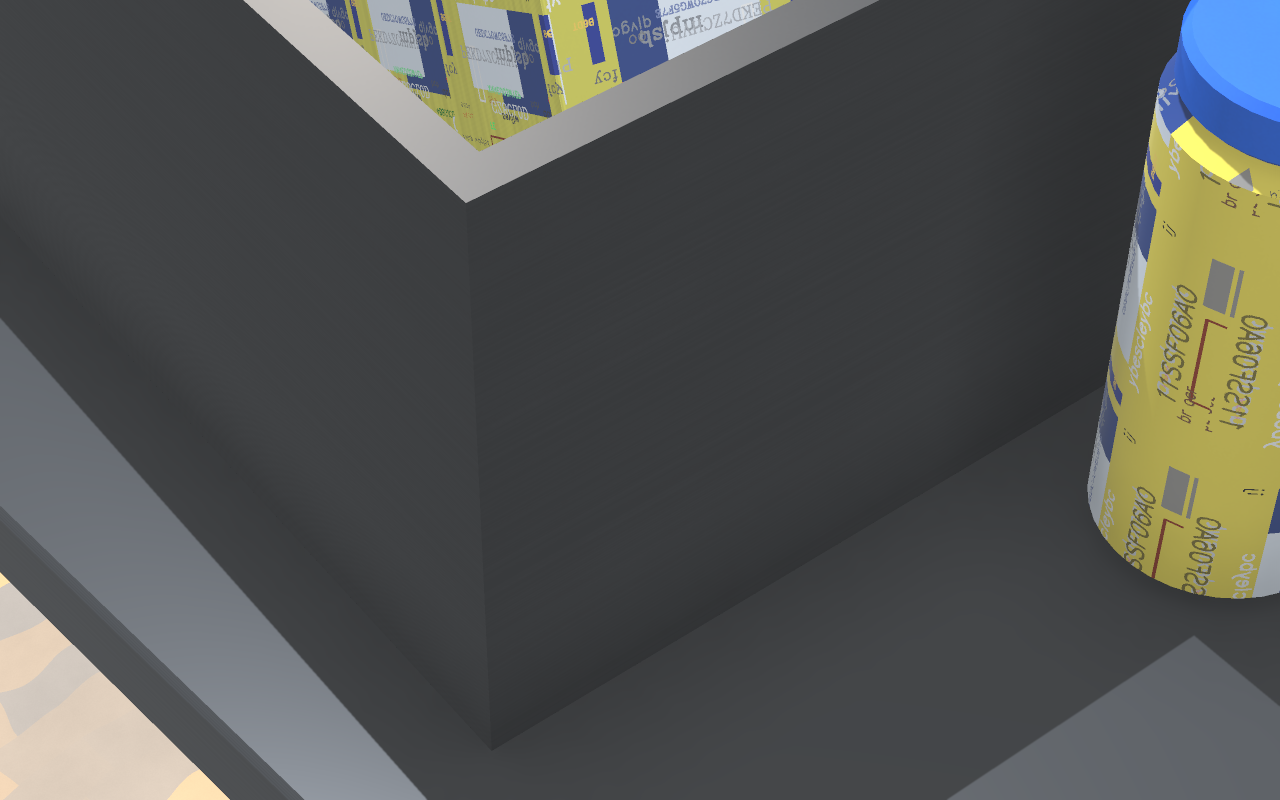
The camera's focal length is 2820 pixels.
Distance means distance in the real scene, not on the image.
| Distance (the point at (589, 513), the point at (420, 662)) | 7.1cm |
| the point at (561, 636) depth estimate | 64.8cm |
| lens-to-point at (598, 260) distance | 57.3cm |
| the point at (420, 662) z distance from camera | 67.0cm |
